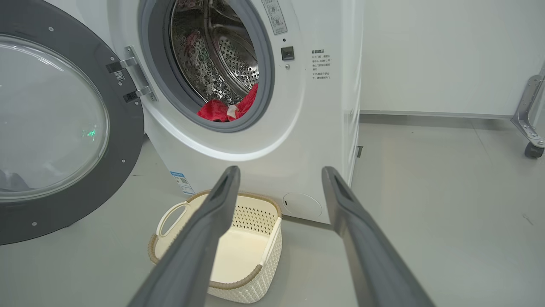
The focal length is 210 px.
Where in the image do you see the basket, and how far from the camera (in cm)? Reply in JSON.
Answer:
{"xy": [266, 258], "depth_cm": 40.6}

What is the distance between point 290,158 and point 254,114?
12.8cm

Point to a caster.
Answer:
(532,149)

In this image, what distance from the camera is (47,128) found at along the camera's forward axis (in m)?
0.400

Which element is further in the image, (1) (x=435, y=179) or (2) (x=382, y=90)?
(2) (x=382, y=90)

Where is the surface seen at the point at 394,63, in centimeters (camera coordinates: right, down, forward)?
(46.8, -39.9, 77.7)

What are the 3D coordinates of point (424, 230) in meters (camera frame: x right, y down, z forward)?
(0.408, 0.166, 0.542)

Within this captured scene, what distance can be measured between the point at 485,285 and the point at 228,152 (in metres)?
0.661

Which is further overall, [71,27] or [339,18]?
[71,27]

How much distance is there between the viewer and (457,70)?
717mm

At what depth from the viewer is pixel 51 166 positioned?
16.09 inches

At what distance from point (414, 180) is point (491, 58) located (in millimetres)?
491

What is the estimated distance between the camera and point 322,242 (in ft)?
1.871

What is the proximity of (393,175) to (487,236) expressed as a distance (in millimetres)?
295

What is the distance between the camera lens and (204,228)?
75 mm

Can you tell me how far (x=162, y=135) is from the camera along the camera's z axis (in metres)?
0.613

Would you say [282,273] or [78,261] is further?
[78,261]

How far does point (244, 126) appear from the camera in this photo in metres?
0.494

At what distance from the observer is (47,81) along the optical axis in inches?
15.00
